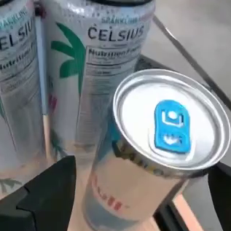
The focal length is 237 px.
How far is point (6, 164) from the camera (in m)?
0.146
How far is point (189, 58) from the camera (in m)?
1.882
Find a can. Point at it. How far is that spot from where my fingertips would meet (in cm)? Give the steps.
Where the fingertips would meet: pixel (146, 172), depth ≈ 10.9 cm
Can: pixel (157, 160), depth ≈ 8.7 cm
Forward = object depth - fingertip depth = 8.7 - 10.9 = -2.2 cm
Right of the fingertips ≈ 0.2 cm
Down from the fingertips ≈ -0.8 cm
Total distance = √(forward² + right² + down²) = √((-2.2)² + 0.2² + (-0.8)²) = 2.3 cm
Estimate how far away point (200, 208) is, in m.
1.169
